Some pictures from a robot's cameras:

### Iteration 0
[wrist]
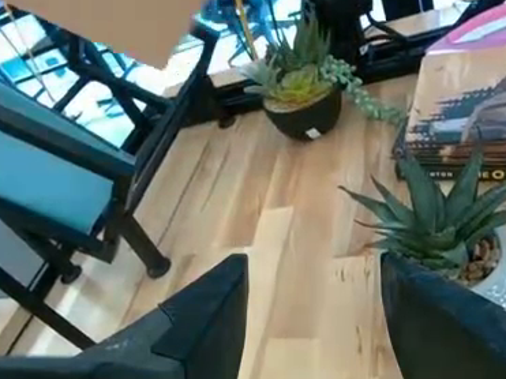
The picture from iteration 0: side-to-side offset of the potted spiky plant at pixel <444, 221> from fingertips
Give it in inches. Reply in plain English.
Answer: The lateral shift required before the jaws line up with the potted spiky plant at pixel <444, 221> is 4.2 inches right.

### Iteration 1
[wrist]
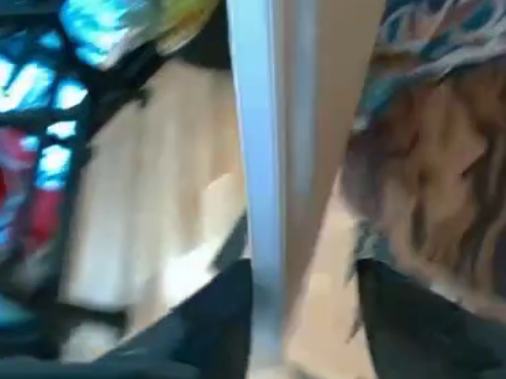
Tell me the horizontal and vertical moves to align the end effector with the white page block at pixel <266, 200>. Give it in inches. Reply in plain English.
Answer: To line the gripper up with the white page block at pixel <266, 200>, it should move 0.4 inches left and 1.0 inches up.

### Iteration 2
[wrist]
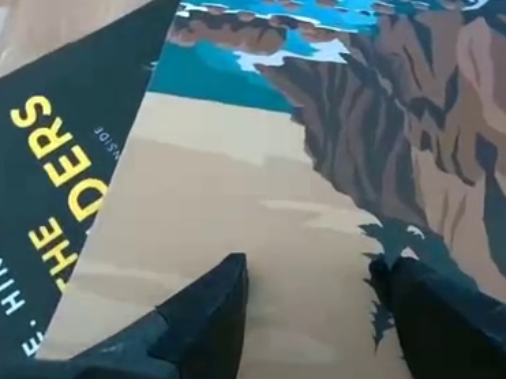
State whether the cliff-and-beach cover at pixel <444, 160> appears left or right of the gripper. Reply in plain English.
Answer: The side of the gripper that the cliff-and-beach cover at pixel <444, 160> is on is the right.

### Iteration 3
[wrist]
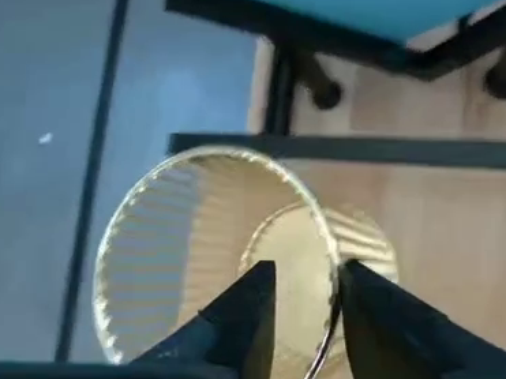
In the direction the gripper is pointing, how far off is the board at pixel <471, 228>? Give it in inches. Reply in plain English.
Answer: Depth-wise, along the approach, the board at pixel <471, 228> lies in front of the fingers by 3.3 inches.

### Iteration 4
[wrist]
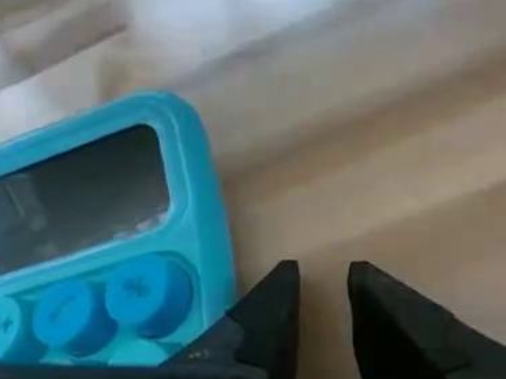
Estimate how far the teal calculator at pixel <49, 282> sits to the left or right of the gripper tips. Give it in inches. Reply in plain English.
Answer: The lateral offset of the teal calculator at pixel <49, 282> from the gripper fingertips is 2.5 inches left.
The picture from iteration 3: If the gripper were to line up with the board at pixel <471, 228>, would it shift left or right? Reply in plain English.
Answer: In the photo, the board at pixel <471, 228> is found to the right of the gripper.
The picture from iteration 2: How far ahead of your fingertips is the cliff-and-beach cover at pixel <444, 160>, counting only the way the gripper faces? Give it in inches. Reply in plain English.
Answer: The approach depth from the fingertips to the cliff-and-beach cover at pixel <444, 160> is about 1.3 inches.
